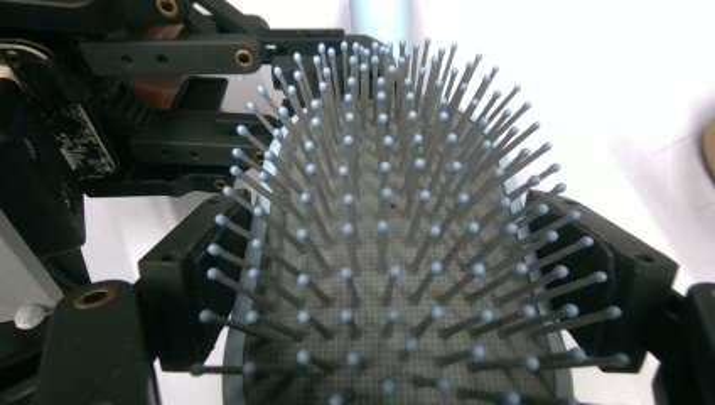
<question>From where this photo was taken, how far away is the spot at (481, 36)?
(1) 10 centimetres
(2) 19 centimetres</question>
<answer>(2) 19 centimetres</answer>
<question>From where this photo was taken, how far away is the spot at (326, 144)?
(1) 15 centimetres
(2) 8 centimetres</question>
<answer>(2) 8 centimetres</answer>
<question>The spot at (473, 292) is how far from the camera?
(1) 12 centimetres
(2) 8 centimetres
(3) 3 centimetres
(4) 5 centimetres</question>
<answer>(2) 8 centimetres</answer>
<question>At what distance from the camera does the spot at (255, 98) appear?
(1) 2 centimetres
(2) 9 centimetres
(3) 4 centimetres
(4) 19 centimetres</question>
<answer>(4) 19 centimetres</answer>
